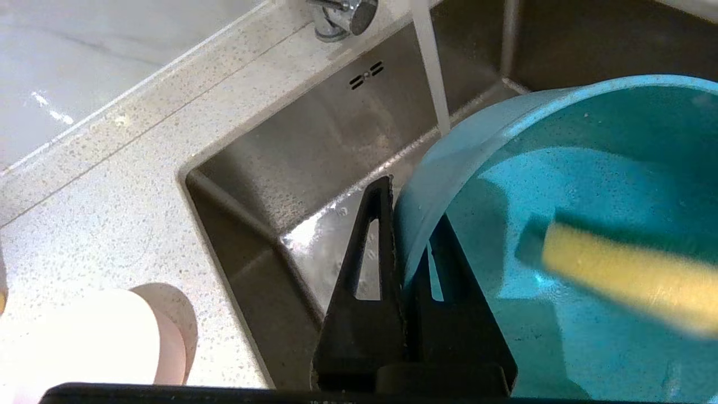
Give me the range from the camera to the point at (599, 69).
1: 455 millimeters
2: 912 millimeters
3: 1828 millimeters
1

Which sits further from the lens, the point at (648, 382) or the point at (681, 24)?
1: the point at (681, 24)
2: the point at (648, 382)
1

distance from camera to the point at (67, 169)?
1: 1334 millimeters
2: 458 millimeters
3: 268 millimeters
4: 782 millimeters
2

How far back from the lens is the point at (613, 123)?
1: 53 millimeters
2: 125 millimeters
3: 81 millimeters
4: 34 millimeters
2

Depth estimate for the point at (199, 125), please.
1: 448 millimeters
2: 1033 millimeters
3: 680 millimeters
1

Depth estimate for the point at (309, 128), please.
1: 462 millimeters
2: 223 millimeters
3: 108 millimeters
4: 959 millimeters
1

